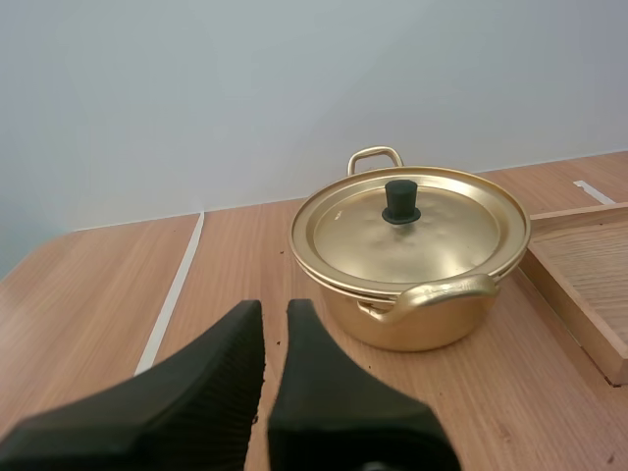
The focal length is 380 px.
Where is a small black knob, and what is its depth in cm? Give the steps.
Pixel: (402, 211)
Endpoints: (396, 181), (402, 223)
Size in pixels = sqrt((402 - 396)^2 + (223 - 181)^2) = 42 px
True size ≈ 3.0 cm
Distance = focal length * true size / size in pixels = 380 * 3.0 / 42 = 27.1 cm
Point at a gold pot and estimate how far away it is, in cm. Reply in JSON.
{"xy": [410, 247], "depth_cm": 25.3}
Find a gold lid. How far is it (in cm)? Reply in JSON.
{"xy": [472, 228], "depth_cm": 26.5}
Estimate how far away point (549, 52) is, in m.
0.415
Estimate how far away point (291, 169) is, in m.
0.480
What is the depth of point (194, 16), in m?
0.382
